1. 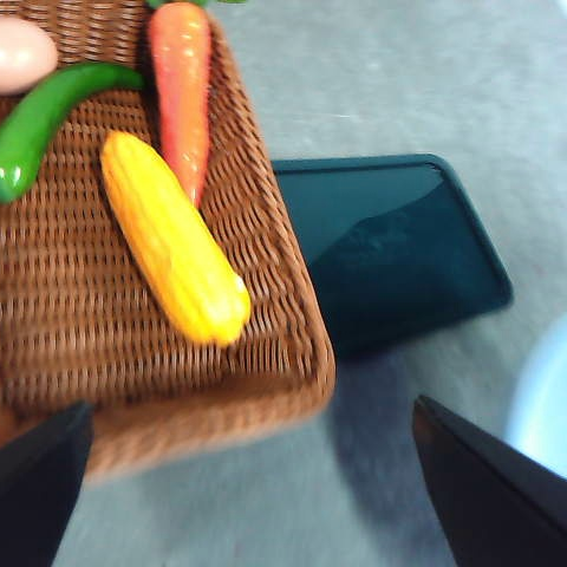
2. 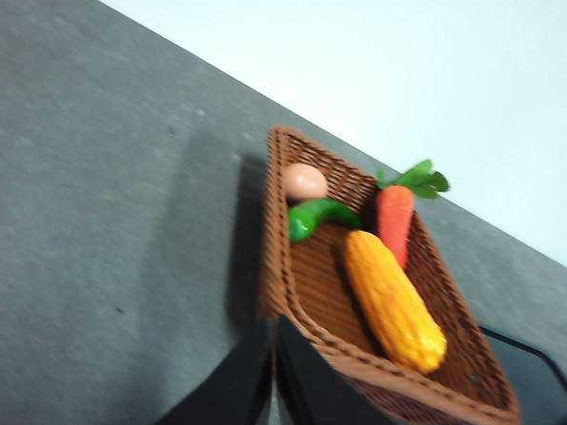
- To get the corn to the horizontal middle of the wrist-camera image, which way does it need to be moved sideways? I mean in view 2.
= left
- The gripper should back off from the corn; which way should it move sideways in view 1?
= right
